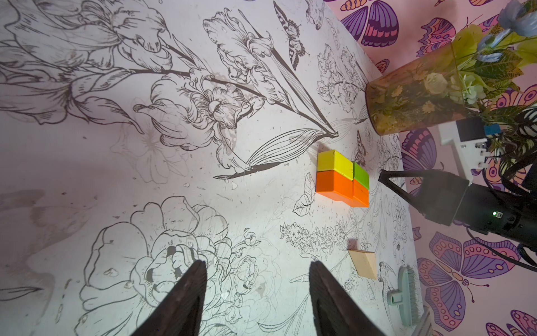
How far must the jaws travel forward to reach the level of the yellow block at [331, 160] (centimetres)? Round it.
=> 19 centimetres
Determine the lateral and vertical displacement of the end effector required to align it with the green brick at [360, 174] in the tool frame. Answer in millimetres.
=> 178 millimetres right, 76 millimetres down
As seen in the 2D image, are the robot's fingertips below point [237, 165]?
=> yes
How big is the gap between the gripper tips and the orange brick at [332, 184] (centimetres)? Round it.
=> 20 centimetres
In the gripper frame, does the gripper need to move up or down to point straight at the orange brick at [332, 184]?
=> down
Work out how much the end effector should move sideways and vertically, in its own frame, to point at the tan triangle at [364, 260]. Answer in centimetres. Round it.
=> 17 centimetres right, 19 centimetres down
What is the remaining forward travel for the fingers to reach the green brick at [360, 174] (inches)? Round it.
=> 9 inches
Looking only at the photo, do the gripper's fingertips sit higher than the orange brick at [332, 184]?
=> no
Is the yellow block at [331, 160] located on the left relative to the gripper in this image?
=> no
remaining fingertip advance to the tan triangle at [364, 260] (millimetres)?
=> 149 millimetres
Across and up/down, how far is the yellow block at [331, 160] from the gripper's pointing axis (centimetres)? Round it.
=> 11 centimetres right, 3 centimetres down
